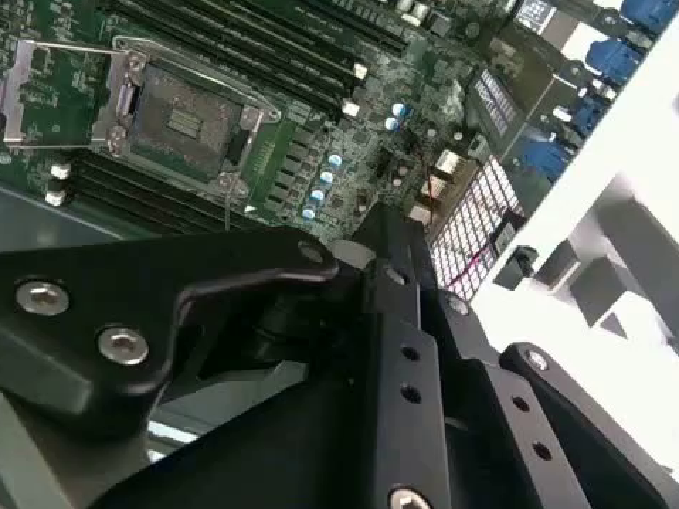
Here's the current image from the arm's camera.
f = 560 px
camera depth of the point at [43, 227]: 0.36 m.
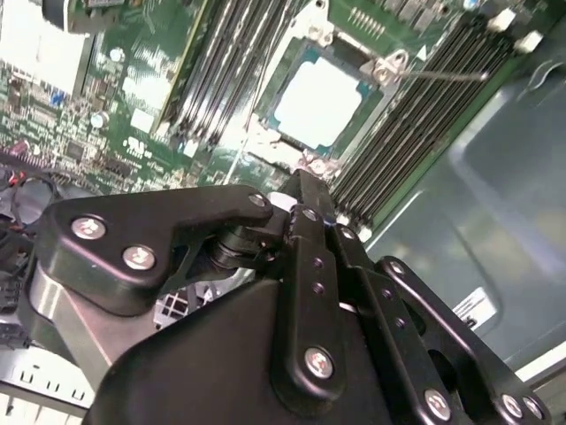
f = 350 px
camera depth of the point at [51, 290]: 0.07 m.
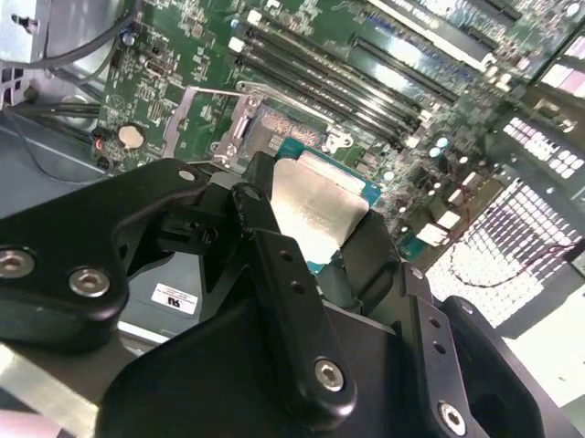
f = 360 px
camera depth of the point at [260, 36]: 0.25 m.
